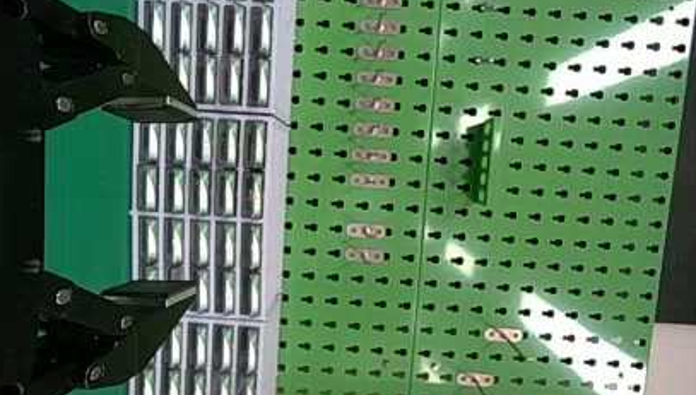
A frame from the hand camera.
(1) Depth reading at point x=695, y=195 (mm)? A rough figure will do.
Solution: 806
(2) Let me know the depth of point x=688, y=134. Report lengths in mm. A rough figure will do.
Solution: 792
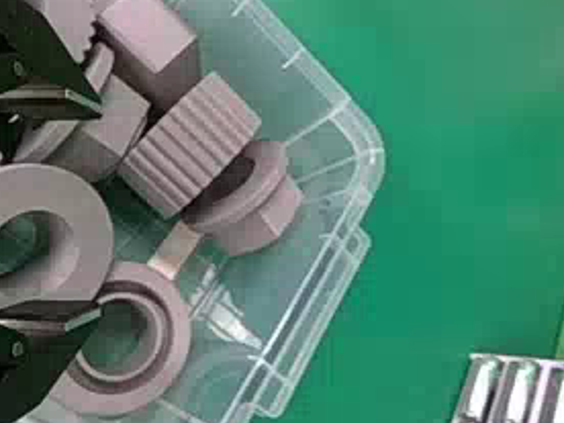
(3) Depth reading at point x=489, y=88 (mm)? A rough figure will do.
Solution: 660
(4) Let me know the depth of point x=452, y=307. Report lengths in mm. A rough figure will do.
Solution: 532
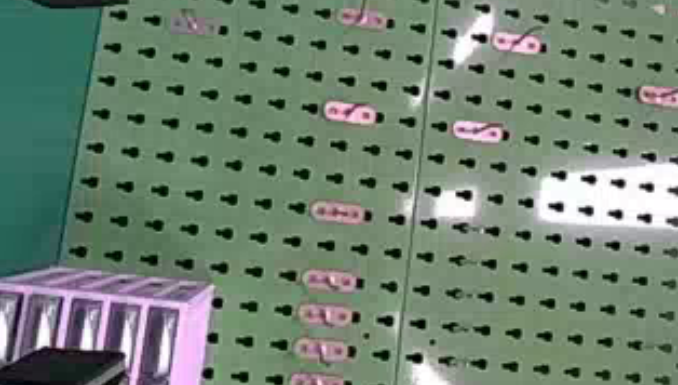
(5) Depth reading at point x=530, y=122 (mm)? A rough figure will do.
Solution: 720
(6) Let me know the depth of point x=655, y=180. Report lengths in mm. A rough figure will do.
Solution: 730
